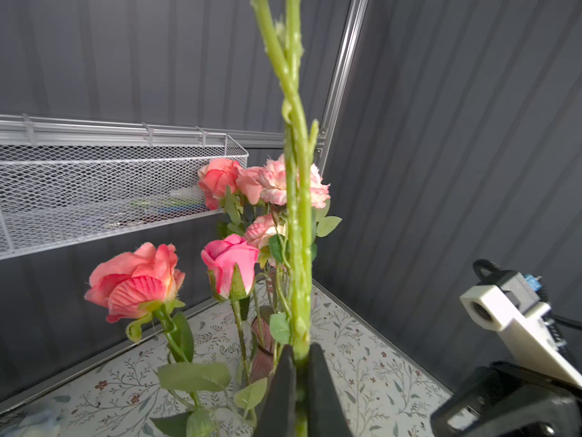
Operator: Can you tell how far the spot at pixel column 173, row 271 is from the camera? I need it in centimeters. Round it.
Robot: 24 cm
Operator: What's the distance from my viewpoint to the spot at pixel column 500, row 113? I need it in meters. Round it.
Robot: 0.51 m
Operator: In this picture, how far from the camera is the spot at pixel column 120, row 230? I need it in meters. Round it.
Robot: 0.36 m
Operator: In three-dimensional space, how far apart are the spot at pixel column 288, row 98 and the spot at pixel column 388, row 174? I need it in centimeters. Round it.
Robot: 69 cm
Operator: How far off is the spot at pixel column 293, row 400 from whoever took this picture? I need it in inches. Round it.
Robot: 3 in
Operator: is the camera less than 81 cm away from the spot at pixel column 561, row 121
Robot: Yes
